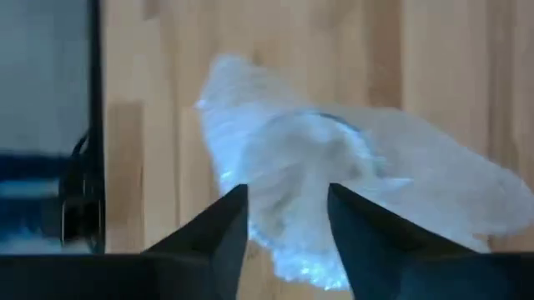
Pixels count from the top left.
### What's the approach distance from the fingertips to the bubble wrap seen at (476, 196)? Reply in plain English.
10.4 centimeters in the pointing direction.

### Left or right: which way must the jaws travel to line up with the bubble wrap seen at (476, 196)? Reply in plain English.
Right, that's it.

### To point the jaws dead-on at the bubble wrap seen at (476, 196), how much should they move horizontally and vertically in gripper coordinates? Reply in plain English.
It's 16.9 centimeters right and 6.0 centimeters down in the gripper's frame.

